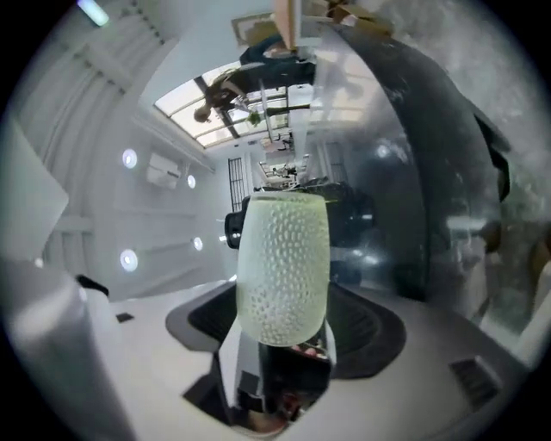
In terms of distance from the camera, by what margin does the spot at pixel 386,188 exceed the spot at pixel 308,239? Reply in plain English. Estimated 2.9 cm.
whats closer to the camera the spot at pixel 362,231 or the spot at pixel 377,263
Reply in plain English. The spot at pixel 377,263 is closest.
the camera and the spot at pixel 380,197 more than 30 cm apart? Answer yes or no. No.
